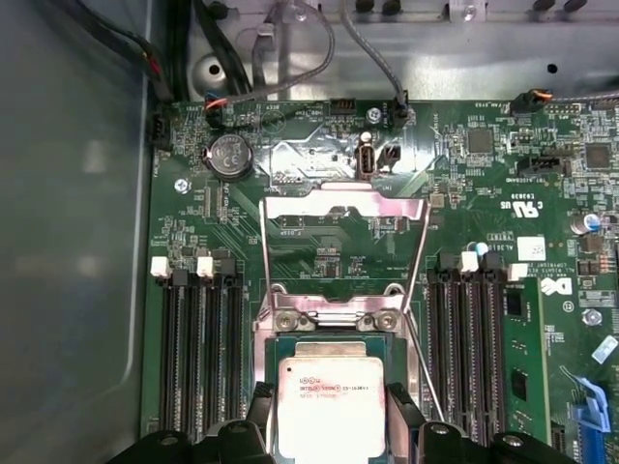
Question: Which is the more faraway one, the surface at (564, 57) or the cpu cover at (309, 204)?
Answer: The surface at (564, 57).

Question: Which is the more faraway one, the surface at (50, 333) or the surface at (226, 239)?
Answer: The surface at (226, 239).

Question: Which is the more faraway one, the surface at (273, 244) or the surface at (365, 449)?
Answer: The surface at (273, 244).

Question: Which is the more faraway one, the surface at (51, 229) or the surface at (588, 433)?
Answer: The surface at (588, 433).

Question: distance from the surface at (50, 333) to the cpu cover at (309, 204)? Round it. Write numbers in words.
Answer: Nine centimetres.

Question: How far are the surface at (564, 57) and the surface at (51, 229) from each other? Round it. Write numbers in words.
Answer: Twenty-six centimetres.

